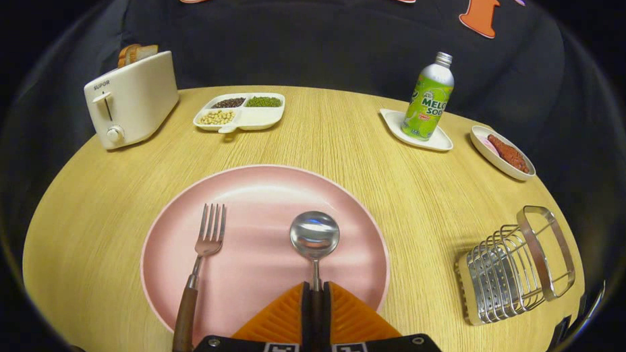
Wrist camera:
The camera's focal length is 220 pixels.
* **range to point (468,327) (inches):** 4.6
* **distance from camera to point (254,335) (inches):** 2.8
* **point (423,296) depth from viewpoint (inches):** 5.9
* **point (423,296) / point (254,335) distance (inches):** 6.0
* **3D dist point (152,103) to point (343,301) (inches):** 16.2
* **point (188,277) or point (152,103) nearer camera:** point (188,277)
